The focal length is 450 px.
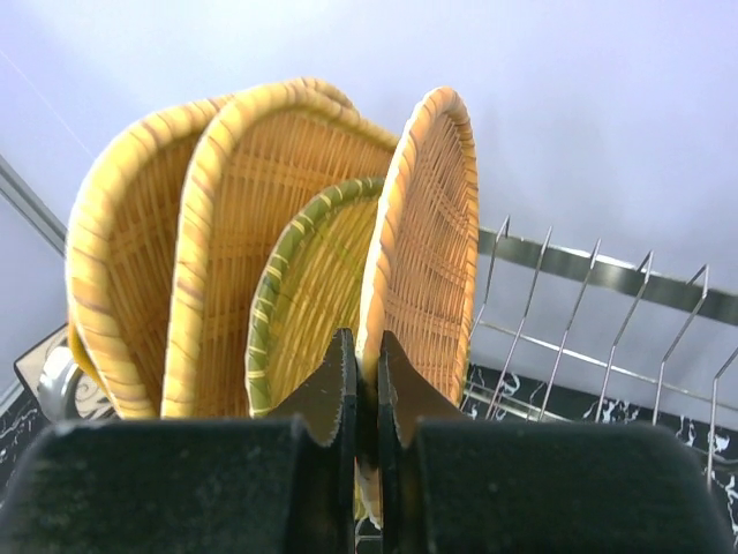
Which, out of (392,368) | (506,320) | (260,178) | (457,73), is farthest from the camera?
(506,320)

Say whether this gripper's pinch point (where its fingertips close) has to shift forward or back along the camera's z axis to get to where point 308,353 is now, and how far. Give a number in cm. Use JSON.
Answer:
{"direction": "forward", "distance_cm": 5.9}

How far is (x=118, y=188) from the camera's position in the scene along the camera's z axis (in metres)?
0.14

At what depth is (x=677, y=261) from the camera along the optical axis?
395mm

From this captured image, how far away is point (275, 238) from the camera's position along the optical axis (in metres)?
0.20

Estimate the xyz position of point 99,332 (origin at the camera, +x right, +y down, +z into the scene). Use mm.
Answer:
(-88, 16, 144)

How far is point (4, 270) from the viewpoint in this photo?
0.73 metres

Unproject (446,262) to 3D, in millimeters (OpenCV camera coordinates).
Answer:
(38, -10, 238)

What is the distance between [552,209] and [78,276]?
0.37 meters

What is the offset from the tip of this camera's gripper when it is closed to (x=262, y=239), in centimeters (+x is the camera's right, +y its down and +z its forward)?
(-4.6, -3.7, 4.3)

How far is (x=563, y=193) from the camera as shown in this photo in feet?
1.25

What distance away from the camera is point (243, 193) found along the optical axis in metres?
0.18

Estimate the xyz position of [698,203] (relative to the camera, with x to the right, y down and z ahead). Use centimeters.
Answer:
(25.2, -6.1, 34.7)

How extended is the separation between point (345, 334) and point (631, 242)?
1.166 ft

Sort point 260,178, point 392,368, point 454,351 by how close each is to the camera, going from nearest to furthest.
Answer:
1. point 392,368
2. point 260,178
3. point 454,351

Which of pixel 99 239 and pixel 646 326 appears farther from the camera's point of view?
pixel 646 326

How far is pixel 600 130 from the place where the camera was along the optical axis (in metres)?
0.33

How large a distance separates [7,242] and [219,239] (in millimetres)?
782

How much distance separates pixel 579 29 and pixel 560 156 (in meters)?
0.10

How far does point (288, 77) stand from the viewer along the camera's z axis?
1.271 feet

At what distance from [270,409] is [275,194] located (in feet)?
0.42

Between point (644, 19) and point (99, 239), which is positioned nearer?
point (99, 239)

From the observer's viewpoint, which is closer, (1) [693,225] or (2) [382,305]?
(2) [382,305]

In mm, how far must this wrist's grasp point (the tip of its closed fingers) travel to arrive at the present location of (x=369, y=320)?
32

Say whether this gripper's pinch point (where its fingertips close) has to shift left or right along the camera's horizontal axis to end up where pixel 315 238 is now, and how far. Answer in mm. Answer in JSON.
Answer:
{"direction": "left", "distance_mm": 25}

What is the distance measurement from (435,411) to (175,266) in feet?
0.37

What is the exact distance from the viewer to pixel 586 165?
355 mm
